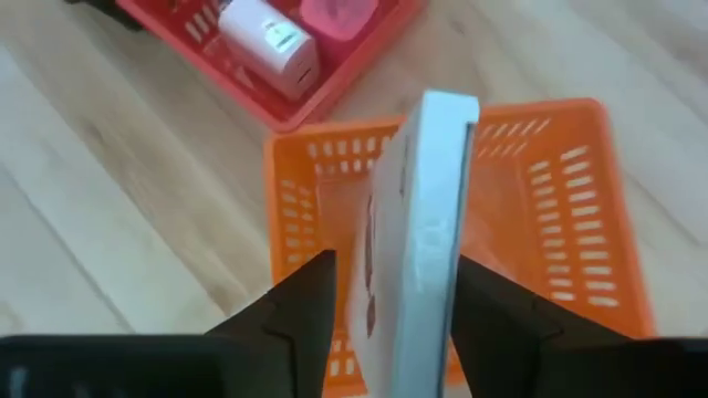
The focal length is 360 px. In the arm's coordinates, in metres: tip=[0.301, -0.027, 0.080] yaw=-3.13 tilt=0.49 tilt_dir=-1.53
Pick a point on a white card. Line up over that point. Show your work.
White card: pixel (415, 222)
Where the gripper would land: (390, 263)
Offset right in the picture ≈ 0.003 m
Offset up in the picture ≈ 0.010 m
Picture right, in the arm's axes = (cos(yaw), sin(yaw)) = (cos(-3.13), sin(-3.13)) = (-1.000, -0.012)
Picture up, in the arm's axes = (-sin(yaw), cos(yaw)) = (0.012, -1.000)
Move = offset right * picture right + offset up * picture up = 0.003 * (-1.000, -0.012) + 0.010 * (0.012, -1.000) = (-0.003, -0.010) m
Target = tip + move = (0.301, -0.027) + (-0.003, -0.010) = (0.298, -0.037) m
Length of the move = sqrt((-0.003)^2 + (-0.010)^2) = 0.010 m
Lined up before the move (within 0.02 m)? 0.010 < 0.02, so yes
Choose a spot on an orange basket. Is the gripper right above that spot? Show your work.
Orange basket: pixel (553, 210)
Where the gripper would land: (390, 263)
Offset right in the picture ≈ 0.094 m
Offset up in the picture ≈ 0.025 m
Picture right, in the arm's axes = (cos(yaw), sin(yaw)) = (cos(-3.13), sin(-3.13)) = (-1.000, -0.012)
Picture up, in the arm's axes = (-sin(yaw), cos(yaw)) = (0.012, -1.000)
Move = offset right * picture right + offset up * picture up = 0.094 * (-1.000, -0.012) + 0.025 * (0.012, -1.000) = (-0.094, -0.026) m
Target = tip + move = (0.301, -0.027) + (-0.094, -0.026) = (0.207, -0.053) m
Length of the move = sqrt((-0.094)^2 + (-0.026)^2) = 0.098 m
Lined up (within 0.02 m)? 0.098 >= 0.02, so no
